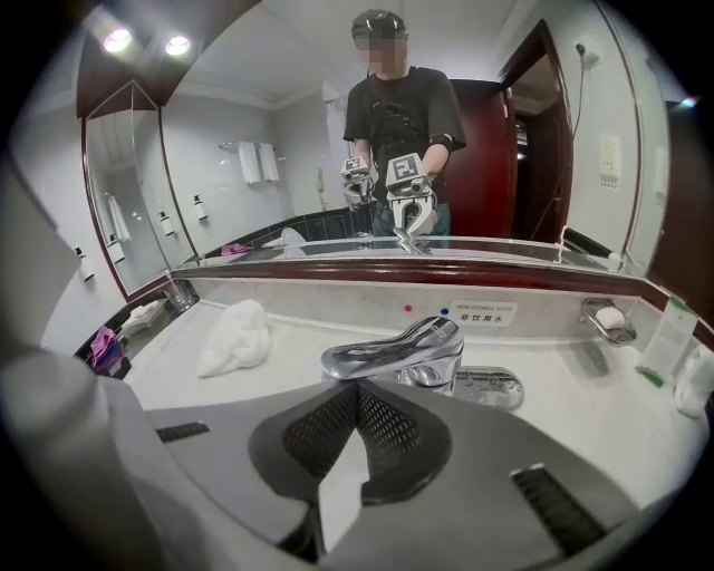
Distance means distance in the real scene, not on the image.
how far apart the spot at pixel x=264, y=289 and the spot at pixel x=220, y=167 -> Approximately 132.7 cm.
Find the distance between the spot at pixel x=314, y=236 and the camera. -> Approximately 182.2 cm.
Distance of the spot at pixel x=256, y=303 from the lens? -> Approximately 31.1 cm.
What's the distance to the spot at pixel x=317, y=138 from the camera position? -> Approximately 122.9 cm.
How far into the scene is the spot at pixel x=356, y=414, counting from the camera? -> Approximately 9.7 cm.
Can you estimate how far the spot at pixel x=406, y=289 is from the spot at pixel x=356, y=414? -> Approximately 16.7 cm.
